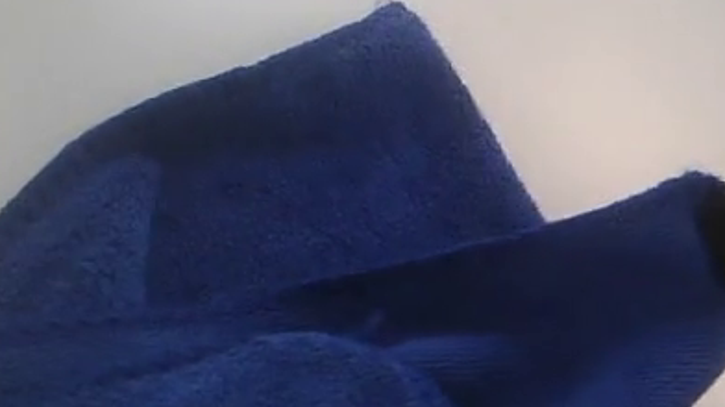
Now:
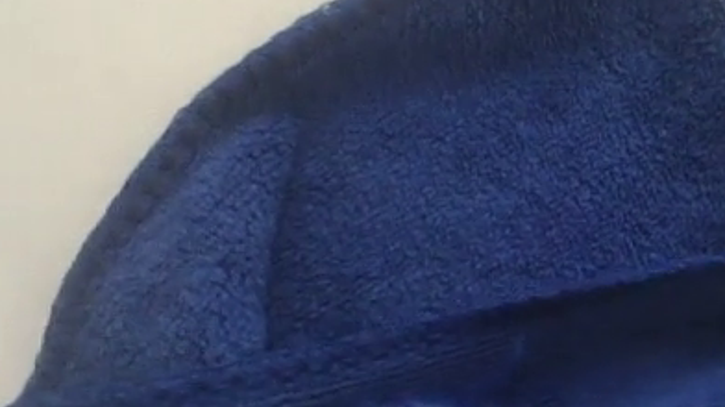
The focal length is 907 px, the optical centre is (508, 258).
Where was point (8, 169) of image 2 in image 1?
out of view
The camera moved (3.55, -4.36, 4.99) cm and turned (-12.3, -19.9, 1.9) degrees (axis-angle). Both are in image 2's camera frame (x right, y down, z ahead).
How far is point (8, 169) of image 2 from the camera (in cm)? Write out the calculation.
In image 1: out of view, so can't triangulate
Estimated depth: about 16.9 cm
